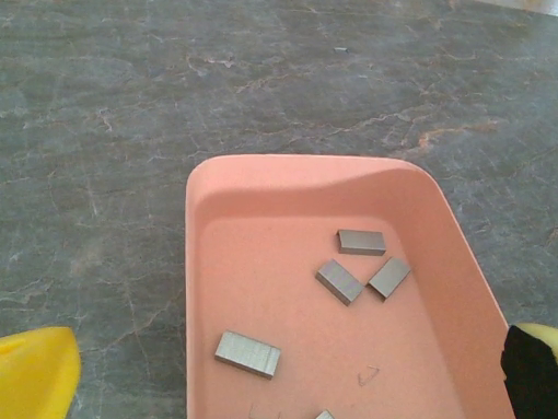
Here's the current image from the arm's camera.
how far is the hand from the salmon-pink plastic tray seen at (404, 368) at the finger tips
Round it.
0.13m.
